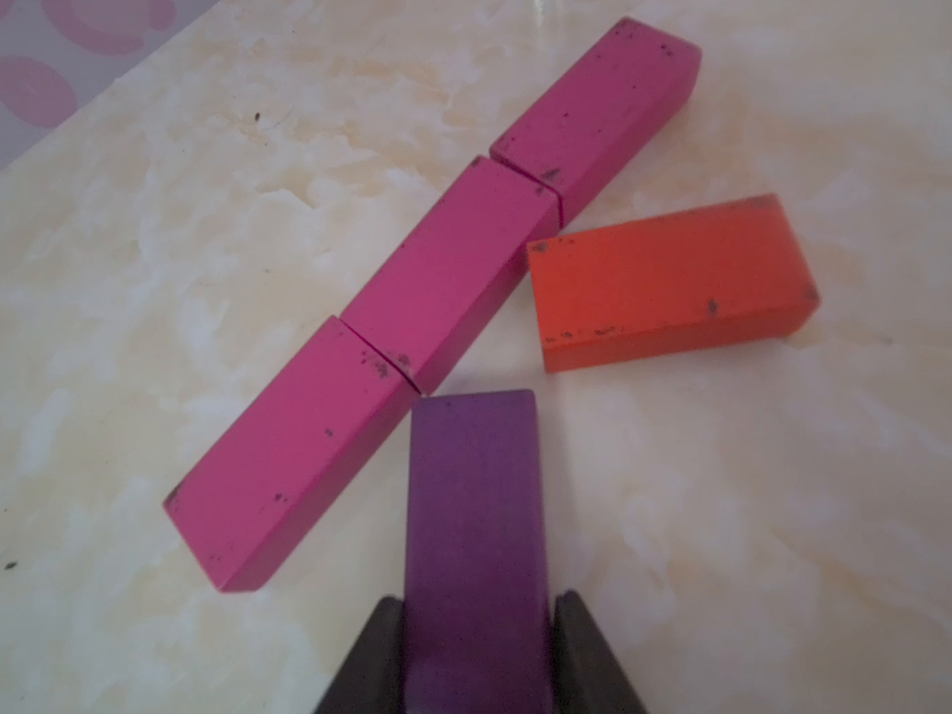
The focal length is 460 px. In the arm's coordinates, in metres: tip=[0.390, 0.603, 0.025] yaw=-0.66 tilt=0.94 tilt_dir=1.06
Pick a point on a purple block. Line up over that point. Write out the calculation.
Purple block: pixel (472, 518)
Where the gripper would land: (475, 622)
Error right in the picture ≈ 0.002 m
Error up in the picture ≈ 0.018 m
Picture right, in the arm's axes = (cos(yaw), sin(yaw)) = (cos(-0.66), sin(-0.66)) = (0.790, -0.613)
Picture up, in the arm's axes = (-sin(yaw), cos(yaw)) = (0.613, 0.790)
Move = error right × picture right + error up × picture up = 0.002 × (0.790, -0.613) + 0.018 × (0.613, 0.790) = (0.013, 0.013) m
Target = tip + move = (0.390, 0.603) + (0.013, 0.013) = (0.403, 0.616) m
Distance to move = √(0.013² + 0.013²) = 0.018 m
Lined up before moving (within 0.02 m)? 0.018 < 0.02, so yes
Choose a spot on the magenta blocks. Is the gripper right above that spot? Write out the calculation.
Magenta blocks: pixel (431, 288)
Where the gripper would land: (475, 622)
Error right in the picture ≈ -0.010 m
Error up in the picture ≈ 0.072 m
Picture right, in the arm's axes = (cos(yaw), sin(yaw)) = (cos(-0.66), sin(-0.66)) = (0.790, -0.613)
Picture up, in the arm's axes = (-sin(yaw), cos(yaw)) = (0.613, 0.790)
Move = error right × picture right + error up × picture up = -0.010 × (0.790, -0.613) + 0.072 × (0.613, 0.790) = (0.036, 0.063) m
Target = tip + move = (0.390, 0.603) + (0.036, 0.063) = (0.426, 0.666) m
Distance to move = √(0.036² + 0.063²) = 0.073 m
Lined up (within 0.02 m)? 0.073 ≥ 0.02, so no
